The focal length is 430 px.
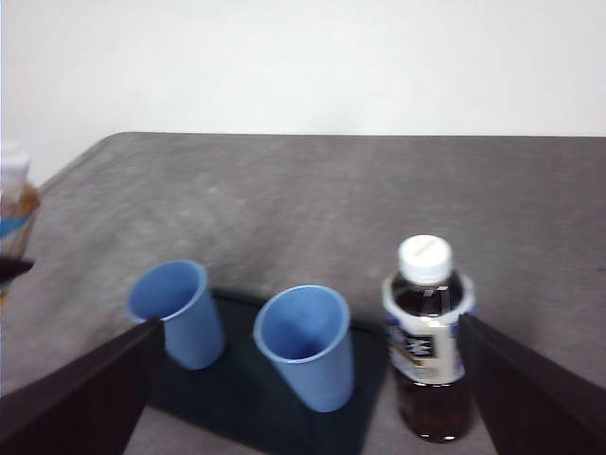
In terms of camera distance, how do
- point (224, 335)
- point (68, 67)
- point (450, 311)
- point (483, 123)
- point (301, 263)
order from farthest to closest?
1. point (68, 67)
2. point (483, 123)
3. point (301, 263)
4. point (224, 335)
5. point (450, 311)

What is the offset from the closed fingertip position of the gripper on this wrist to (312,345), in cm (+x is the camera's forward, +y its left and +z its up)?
(31.2, -0.1, -9.2)

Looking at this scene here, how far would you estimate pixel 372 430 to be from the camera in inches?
15.60

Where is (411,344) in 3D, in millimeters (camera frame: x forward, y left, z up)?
(293, -69, -81)

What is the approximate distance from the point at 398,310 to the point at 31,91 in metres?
1.121

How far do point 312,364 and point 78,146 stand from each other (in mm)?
1031

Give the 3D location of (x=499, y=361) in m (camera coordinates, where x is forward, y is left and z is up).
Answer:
(0.097, -0.043, -0.031)

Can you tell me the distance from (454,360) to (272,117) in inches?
25.95

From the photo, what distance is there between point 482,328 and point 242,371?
0.397 meters

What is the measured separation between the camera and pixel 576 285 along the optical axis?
1.539 ft

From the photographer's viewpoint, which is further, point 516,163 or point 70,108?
point 70,108

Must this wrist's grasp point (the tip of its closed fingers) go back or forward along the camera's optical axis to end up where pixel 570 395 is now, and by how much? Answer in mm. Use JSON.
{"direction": "back", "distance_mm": 45}

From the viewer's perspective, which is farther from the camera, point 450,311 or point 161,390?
point 161,390

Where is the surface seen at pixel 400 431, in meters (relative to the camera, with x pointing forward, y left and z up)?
(0.391, -0.082, -0.188)

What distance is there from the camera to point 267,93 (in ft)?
2.690

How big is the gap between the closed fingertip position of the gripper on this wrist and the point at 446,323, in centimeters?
17.9

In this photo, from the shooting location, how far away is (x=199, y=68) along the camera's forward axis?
2.756ft

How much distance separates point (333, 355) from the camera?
0.353 m

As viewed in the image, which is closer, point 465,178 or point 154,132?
point 465,178

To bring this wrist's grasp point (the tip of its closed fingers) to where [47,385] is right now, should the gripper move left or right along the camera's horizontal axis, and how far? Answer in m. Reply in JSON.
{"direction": "left", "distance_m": 0.053}

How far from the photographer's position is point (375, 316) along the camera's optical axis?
1.611ft

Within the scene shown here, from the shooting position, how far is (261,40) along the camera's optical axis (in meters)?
0.755

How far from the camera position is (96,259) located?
2.208 feet

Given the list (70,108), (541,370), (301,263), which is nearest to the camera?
(541,370)

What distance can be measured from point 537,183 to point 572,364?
0.284 m

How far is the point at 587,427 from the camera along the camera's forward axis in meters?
0.072

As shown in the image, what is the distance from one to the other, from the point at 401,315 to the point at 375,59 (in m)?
0.541
